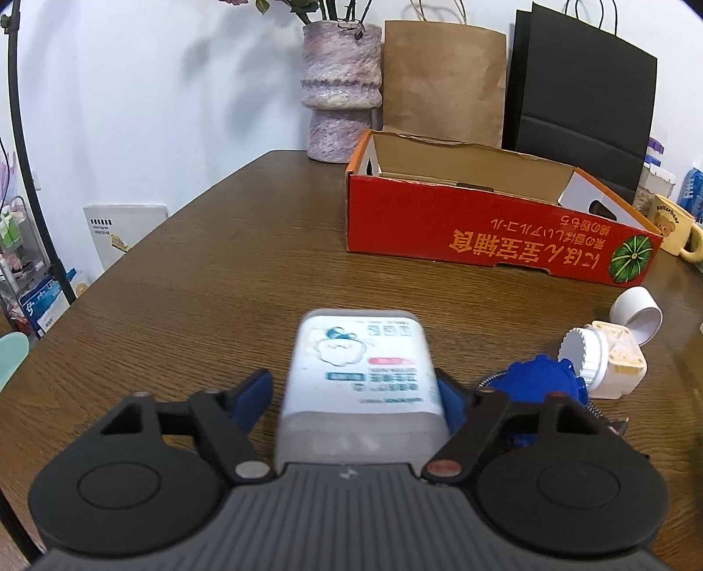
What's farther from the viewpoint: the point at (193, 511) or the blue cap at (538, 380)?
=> I'd go with the blue cap at (538, 380).
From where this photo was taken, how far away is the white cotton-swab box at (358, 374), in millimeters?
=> 122 mm.
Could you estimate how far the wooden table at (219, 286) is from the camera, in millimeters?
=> Somewhere near 243 mm.
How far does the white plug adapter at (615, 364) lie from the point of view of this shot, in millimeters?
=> The white plug adapter at (615, 364) sits about 141 mm away.
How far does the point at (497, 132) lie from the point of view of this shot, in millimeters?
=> Approximately 455 mm.
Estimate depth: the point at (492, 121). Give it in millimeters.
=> Depth: 447 mm.
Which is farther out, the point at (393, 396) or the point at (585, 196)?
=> The farther one is the point at (585, 196).
